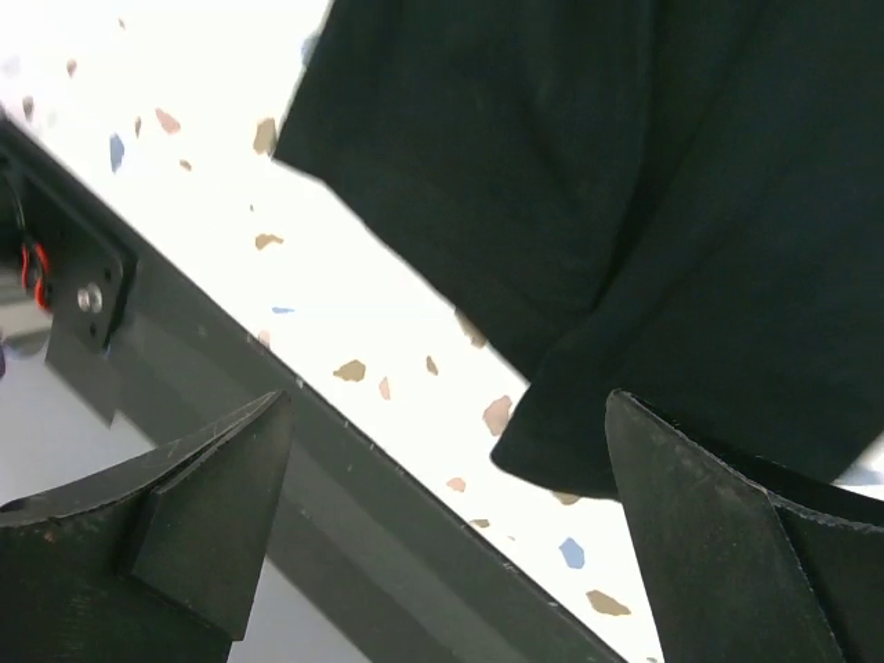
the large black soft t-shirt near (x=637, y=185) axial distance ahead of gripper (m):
0.066
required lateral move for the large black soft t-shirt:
right
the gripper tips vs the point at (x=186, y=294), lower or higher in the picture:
lower
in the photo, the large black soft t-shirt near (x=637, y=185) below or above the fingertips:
above
